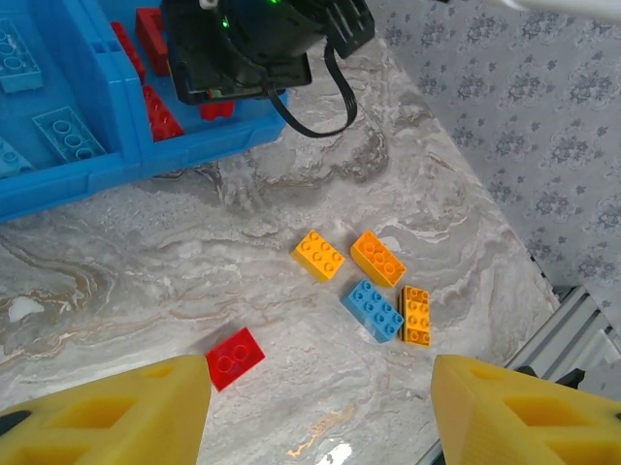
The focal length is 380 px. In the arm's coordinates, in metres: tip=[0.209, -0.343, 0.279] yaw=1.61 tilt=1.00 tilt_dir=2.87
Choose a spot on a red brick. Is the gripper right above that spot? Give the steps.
Red brick: pixel (234, 357)
Where the gripper would land: (180, 414)
Error right in the image ≈ 0.035 m
Error up in the image ≈ 0.044 m
Image right, in the arm's axes = (cos(yaw), sin(yaw)) = (cos(1.61), sin(1.61)) = (-0.039, 0.999)
Image up, in the arm's axes = (-sin(yaw), cos(yaw)) = (-0.999, -0.039)
Move = error right × image right + error up × image up = 0.035 × (-0.039, 0.999) + 0.044 × (-0.999, -0.039) = (-0.045, 0.033) m
New position = tip + move = (0.209, -0.343) + (-0.045, 0.033) = (0.164, -0.310) m
Distance to move = √((-0.045)² + 0.033²) = 0.056 m
Lined up (within 0.02 m)? 0.056 ≥ 0.02, so no
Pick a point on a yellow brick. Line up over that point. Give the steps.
Yellow brick: pixel (319, 255)
Where the gripper would land: (180, 414)
Error right in the image ≈ 0.112 m
Error up in the image ≈ 0.151 m
Image right, in the arm's axes = (cos(yaw), sin(yaw)) = (cos(1.61), sin(1.61)) = (-0.039, 0.999)
Image up, in the arm's axes = (-sin(yaw), cos(yaw)) = (-0.999, -0.039)
Move = error right × image right + error up × image up = 0.112 × (-0.039, 0.999) + 0.151 × (-0.999, -0.039) = (-0.155, 0.106) m
New position = tip + move = (0.209, -0.343) + (-0.155, 0.106) = (0.054, -0.237) m
Distance to move = √((-0.155)² + 0.106²) = 0.188 m
Already lined up (within 0.02 m)? 0.188 ≥ 0.02, so no
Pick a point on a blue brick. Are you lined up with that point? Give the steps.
Blue brick: pixel (374, 310)
Where the gripper would land: (180, 414)
Error right in the image ≈ 0.175 m
Error up in the image ≈ 0.101 m
Image right, in the arm's axes = (cos(yaw), sin(yaw)) = (cos(1.61), sin(1.61)) = (-0.039, 0.999)
Image up, in the arm's axes = (-sin(yaw), cos(yaw)) = (-0.999, -0.039)
Move = error right × image right + error up × image up = 0.175 × (-0.039, 0.999) + 0.101 × (-0.999, -0.039) = (-0.108, 0.171) m
New position = tip + move = (0.209, -0.343) + (-0.108, 0.171) = (0.101, -0.172) m
Distance to move = √((-0.108)² + 0.171²) = 0.202 m
Lined up (within 0.02 m)? 0.202 ≥ 0.02, so no
